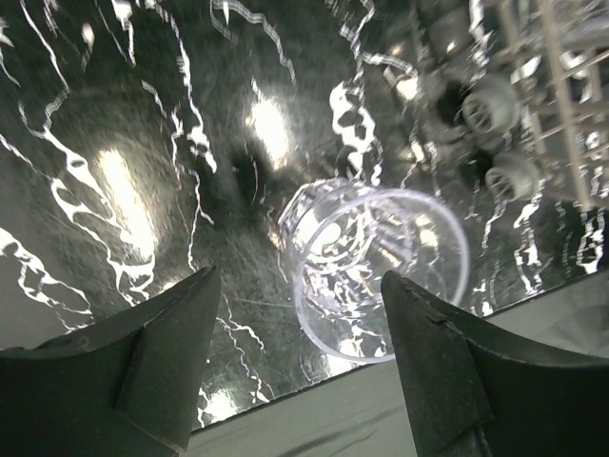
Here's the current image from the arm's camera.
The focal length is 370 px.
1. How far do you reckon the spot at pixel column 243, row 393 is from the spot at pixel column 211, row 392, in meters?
0.022
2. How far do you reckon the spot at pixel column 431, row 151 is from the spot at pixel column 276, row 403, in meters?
0.213
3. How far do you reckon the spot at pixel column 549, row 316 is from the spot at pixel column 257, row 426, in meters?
0.262
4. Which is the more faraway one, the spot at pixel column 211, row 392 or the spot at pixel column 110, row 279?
spot at pixel column 211, row 392
